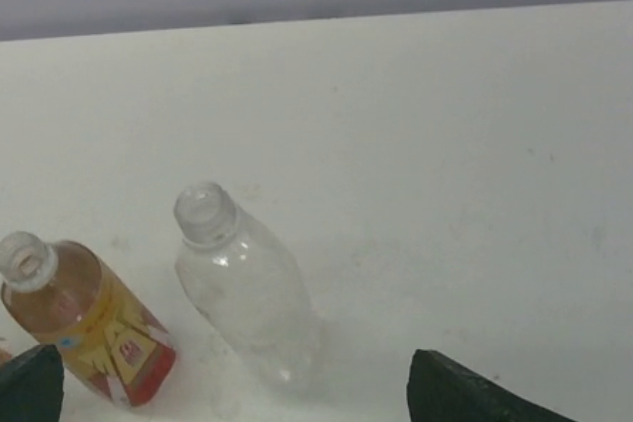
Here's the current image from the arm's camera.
How far is it from the fingertips to the orange bottle seen at (71, 304)? No need to be exact.
22 centimetres.
What is the projected distance from the fingertips to the white cap seen at (26, 257) along the approach direction? No need to be exact.
14 centimetres.
Tell me the sideways offset of the white cap seen at (26, 257) relative to the end effector. No need to be exact.
Left by 11 centimetres.
